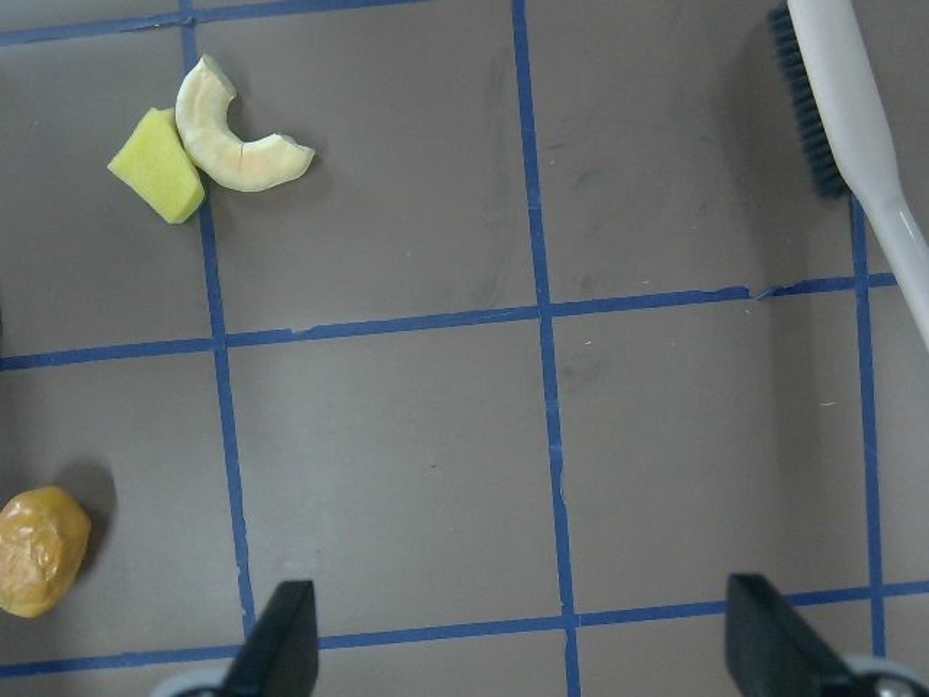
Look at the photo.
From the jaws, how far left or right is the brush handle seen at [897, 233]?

right by 27 centimetres

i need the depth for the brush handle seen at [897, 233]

around 44 centimetres

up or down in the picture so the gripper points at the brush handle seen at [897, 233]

up

